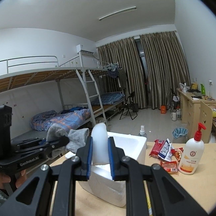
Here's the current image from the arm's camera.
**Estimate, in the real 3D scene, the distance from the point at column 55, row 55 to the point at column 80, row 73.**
approximately 1.19 m

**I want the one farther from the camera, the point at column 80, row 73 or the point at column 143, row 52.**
the point at column 143, row 52

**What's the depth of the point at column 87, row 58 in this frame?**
approximately 3.45 m

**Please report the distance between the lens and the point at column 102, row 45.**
approximately 3.76 m

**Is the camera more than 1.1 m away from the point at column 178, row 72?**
yes

